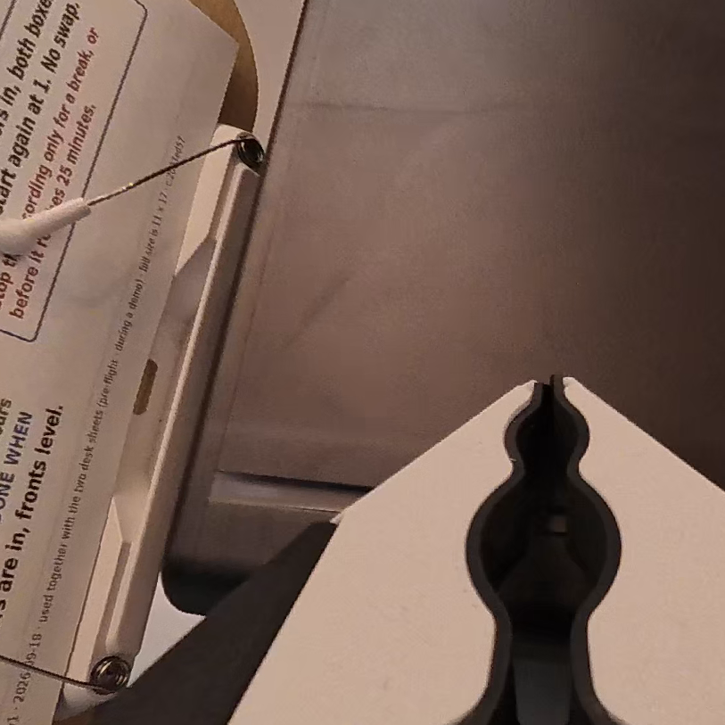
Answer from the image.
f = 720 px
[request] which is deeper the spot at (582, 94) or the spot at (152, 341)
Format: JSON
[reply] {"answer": "spot at (152, 341)"}
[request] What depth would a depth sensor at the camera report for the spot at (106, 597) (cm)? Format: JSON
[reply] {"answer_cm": 24.3}
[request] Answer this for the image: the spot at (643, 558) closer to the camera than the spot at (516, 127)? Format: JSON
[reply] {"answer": true}
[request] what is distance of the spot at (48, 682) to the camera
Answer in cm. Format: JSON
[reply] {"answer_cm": 23.6}
